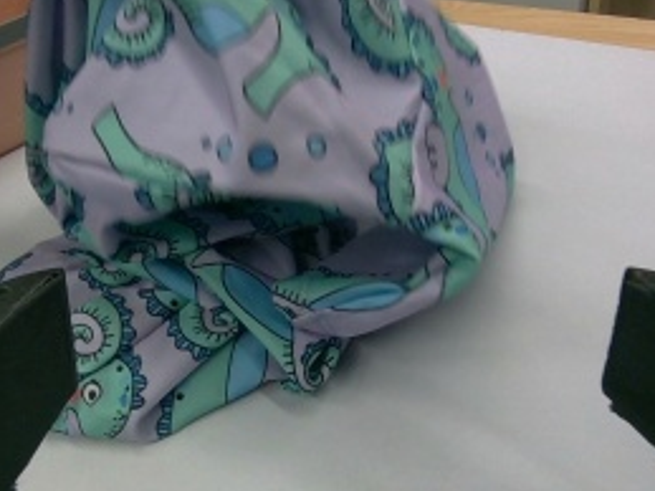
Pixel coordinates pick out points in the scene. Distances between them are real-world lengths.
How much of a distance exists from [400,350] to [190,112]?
119mm

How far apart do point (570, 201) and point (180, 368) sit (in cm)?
19.4

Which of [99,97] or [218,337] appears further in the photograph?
[218,337]

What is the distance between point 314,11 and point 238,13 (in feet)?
0.097

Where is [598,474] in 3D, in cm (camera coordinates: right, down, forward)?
(8.2, 7.0, 17.3)

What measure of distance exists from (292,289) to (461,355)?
7.1 cm

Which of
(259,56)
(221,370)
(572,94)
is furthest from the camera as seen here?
(572,94)

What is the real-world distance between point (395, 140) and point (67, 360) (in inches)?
4.92

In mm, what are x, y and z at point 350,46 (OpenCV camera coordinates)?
(7, -66, 183)

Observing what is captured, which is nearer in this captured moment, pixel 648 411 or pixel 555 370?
pixel 648 411

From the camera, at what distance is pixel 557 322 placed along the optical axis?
21.7 cm

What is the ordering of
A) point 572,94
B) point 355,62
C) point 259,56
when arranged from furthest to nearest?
point 572,94 → point 355,62 → point 259,56

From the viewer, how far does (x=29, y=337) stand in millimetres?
75

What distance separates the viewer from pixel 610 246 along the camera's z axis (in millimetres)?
243

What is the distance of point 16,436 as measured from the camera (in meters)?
0.072

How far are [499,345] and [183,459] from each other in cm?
12.5

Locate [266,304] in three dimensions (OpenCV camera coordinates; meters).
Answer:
(-0.022, 0.022, 0.198)

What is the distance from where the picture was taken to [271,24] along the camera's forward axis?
0.537ft

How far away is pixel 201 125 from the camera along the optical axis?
166 millimetres

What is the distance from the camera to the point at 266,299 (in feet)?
0.651

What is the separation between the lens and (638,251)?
0.781 ft

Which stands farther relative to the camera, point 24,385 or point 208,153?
point 208,153

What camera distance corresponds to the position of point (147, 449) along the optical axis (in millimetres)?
200
